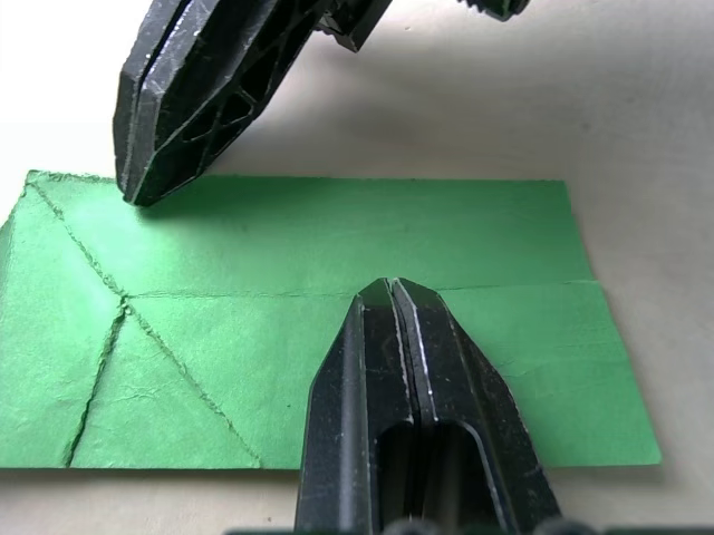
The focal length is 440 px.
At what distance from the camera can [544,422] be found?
0.300 ft

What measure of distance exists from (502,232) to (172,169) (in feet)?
0.28

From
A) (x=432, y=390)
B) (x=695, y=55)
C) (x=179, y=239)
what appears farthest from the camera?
(x=695, y=55)

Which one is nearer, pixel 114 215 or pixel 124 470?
pixel 124 470

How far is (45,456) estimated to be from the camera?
8.4cm

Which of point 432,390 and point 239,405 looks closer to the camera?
point 432,390

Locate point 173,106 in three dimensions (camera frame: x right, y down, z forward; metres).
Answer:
(-0.040, -0.035, 0.094)

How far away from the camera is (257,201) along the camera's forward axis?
0.12 metres

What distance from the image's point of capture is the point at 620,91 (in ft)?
0.50

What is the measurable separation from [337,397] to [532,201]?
0.09m

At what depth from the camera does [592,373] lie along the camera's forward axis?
0.318 feet

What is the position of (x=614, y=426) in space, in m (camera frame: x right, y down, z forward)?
(0.054, 0.034, 0.092)

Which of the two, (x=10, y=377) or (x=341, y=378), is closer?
(x=341, y=378)

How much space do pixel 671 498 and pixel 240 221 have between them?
0.11 m

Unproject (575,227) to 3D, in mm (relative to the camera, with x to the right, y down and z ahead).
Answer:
(59, -10, 118)

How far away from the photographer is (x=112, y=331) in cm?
9.7

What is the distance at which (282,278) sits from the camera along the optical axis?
4.18 inches

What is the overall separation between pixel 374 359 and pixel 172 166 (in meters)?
0.07

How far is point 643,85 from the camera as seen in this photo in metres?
0.15

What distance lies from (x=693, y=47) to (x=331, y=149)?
0.485ft

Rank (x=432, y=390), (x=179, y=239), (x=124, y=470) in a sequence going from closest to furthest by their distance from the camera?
(x=432, y=390) < (x=124, y=470) < (x=179, y=239)

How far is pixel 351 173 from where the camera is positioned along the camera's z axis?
4.86 inches

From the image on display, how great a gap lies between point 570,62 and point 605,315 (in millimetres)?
103
